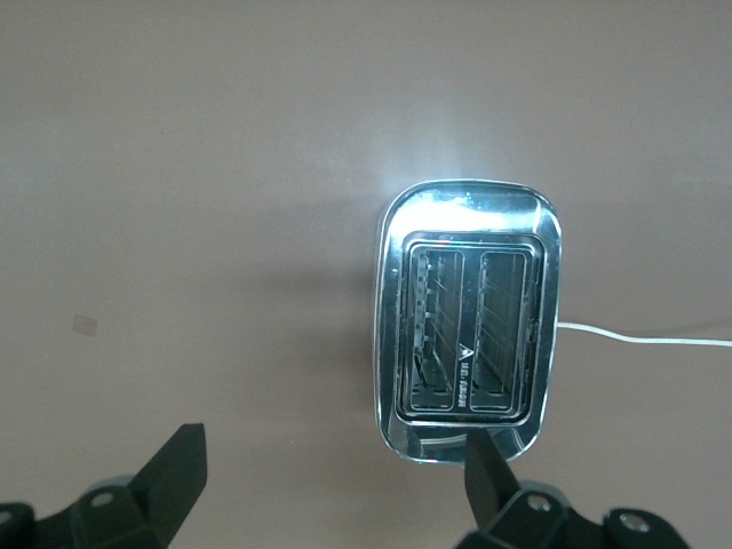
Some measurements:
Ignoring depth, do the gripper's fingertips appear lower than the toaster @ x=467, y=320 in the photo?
Yes.

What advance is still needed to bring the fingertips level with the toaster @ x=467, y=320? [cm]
21.8 cm.

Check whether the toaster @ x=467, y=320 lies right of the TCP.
Yes.

